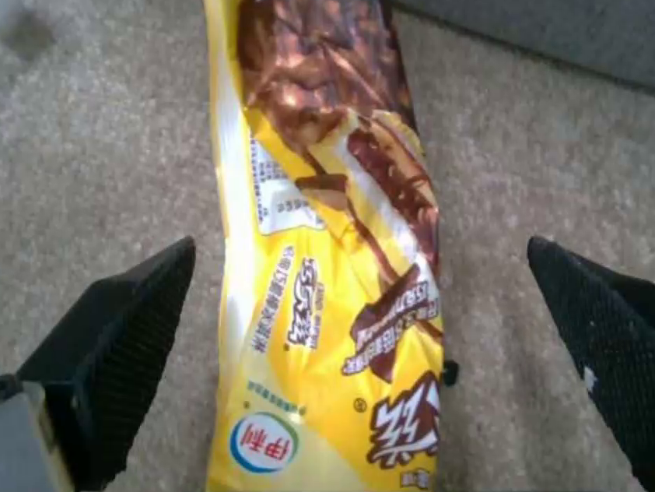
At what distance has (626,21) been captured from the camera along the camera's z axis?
0.149 metres

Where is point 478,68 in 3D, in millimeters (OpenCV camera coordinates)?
(71, -63, 177)

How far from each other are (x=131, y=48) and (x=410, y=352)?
6.69 inches

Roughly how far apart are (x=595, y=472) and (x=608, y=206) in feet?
0.266

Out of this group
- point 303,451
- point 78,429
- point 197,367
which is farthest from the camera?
point 197,367

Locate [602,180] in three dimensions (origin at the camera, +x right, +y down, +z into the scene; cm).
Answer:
(11.9, -2.1, 16.2)

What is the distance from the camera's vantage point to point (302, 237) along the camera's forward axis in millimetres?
143

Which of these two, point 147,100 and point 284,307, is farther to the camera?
point 147,100

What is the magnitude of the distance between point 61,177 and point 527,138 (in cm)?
20.9

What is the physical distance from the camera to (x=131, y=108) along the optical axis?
17.6 cm

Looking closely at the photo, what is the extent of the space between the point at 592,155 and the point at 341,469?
0.148m

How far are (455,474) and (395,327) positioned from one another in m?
0.048

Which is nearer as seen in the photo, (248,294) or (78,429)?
(78,429)

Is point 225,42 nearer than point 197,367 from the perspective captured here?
Yes

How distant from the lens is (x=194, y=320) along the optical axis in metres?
0.152

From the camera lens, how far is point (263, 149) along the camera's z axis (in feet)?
0.433

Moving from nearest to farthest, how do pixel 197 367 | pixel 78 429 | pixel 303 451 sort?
1. pixel 78 429
2. pixel 303 451
3. pixel 197 367

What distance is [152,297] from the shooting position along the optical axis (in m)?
0.090

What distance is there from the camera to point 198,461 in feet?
0.456

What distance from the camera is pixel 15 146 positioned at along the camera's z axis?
6.75 inches

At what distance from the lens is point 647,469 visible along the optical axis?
0.075 meters

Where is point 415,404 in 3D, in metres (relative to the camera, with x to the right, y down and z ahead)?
(0.027, 0.037, 0.117)

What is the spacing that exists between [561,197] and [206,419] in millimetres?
160
